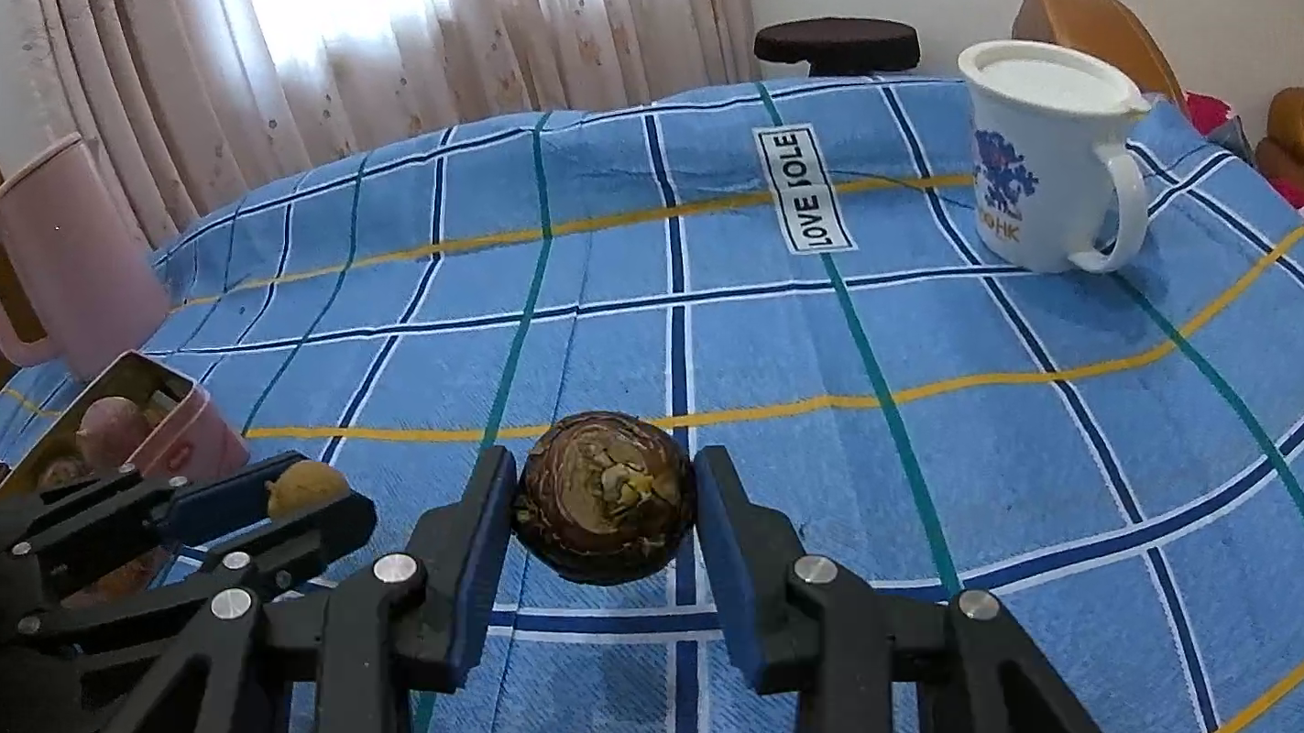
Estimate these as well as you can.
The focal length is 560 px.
If the white printed mug at (x=1058, y=113) and the round dark brown mottled fruit at (x=605, y=493) traded places in a tray, with the white printed mug at (x=1058, y=113) moving to where the round dark brown mottled fruit at (x=605, y=493) is, which way in the image would the white printed mug at (x=1058, y=113) move, left or right? -> left
If this photo were flipped left-to-right, would the dark stool at (x=845, y=46) be to the left or right of the round dark brown mottled fruit at (x=605, y=493)? -> left
If a lamp at the camera lit two equally pale objects, which would get more light, the dark stool at (x=845, y=46) or the round dark brown mottled fruit at (x=605, y=493)? -> the round dark brown mottled fruit
With col = int(2 * x / width), which index would the white printed mug at (x=1058, y=113) get, column 1 or column 0? -> column 1
Assuming the dark stool at (x=845, y=46) and the round dark brown mottled fruit at (x=605, y=493) were identical in real size, which would cover fewer pixels, the dark stool at (x=845, y=46) or the round dark brown mottled fruit at (x=605, y=493)? -> the dark stool
